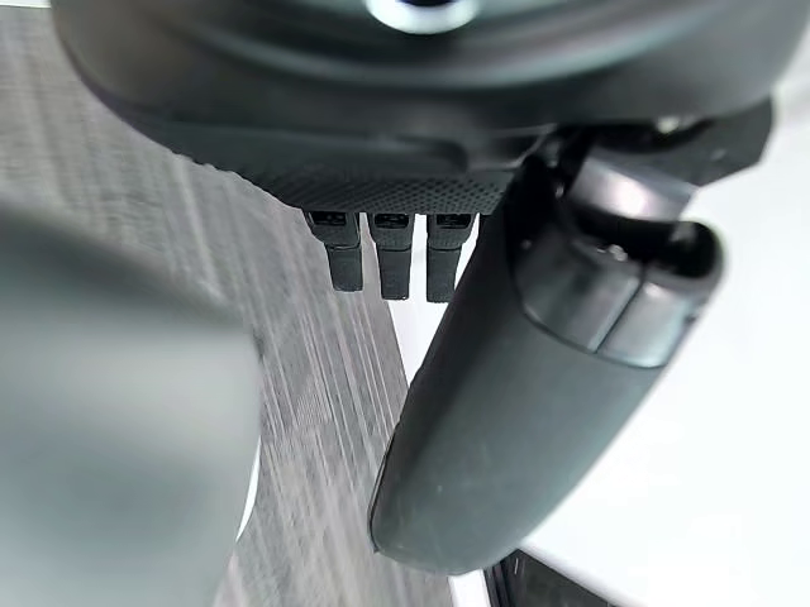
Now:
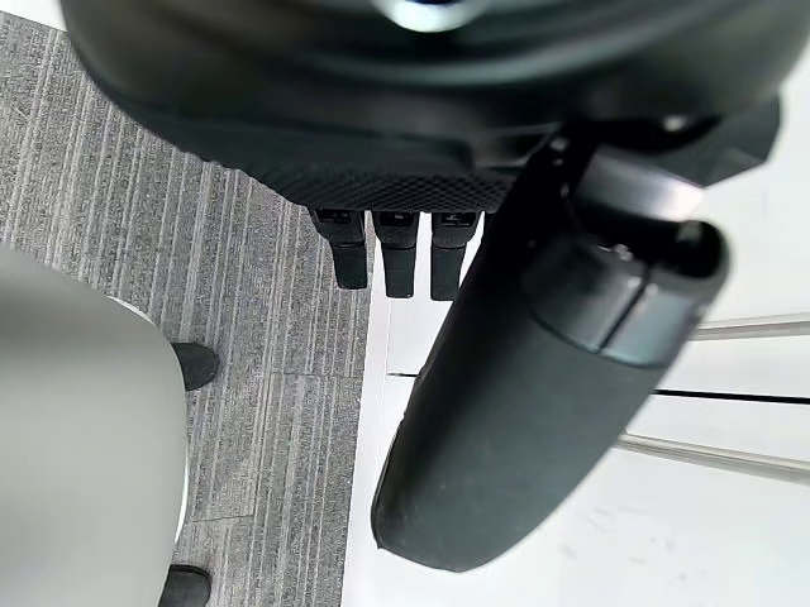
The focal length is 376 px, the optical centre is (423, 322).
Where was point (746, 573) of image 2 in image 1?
[753, 236]
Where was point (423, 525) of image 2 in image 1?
on the gripper
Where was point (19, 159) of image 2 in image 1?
out of view
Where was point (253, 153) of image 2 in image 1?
on the gripper
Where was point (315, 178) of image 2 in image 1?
on the gripper
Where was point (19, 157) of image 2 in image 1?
out of view
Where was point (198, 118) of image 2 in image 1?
on the gripper
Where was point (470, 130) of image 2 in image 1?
on the gripper
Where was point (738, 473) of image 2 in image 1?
hidden
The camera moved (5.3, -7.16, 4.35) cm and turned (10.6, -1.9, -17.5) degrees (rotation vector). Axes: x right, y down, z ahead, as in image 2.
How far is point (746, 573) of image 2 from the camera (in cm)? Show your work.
In image 1: (753, 236)
Lens distortion: small
Corrected for the turn = (753, 236) rotated by (-10.6, 1.9, 17.5) degrees = (776, 412)
Shift in y = 412 - 573 = -161 px
Pixels from centre = 412 - 322 = 90 px
Depth = (focal length * move down - pixels from centre * move ahead) / shift = (376 * (-7.16) - 90 * 4.35) / (-161) = (-2692.16 - 391.5) / (-161) = -3083.66 / (-161) = 19.2 cm
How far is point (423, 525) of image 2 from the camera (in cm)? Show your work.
In image 1: it moves with the camera, so can't triangulate
Depth: about 7.3 cm
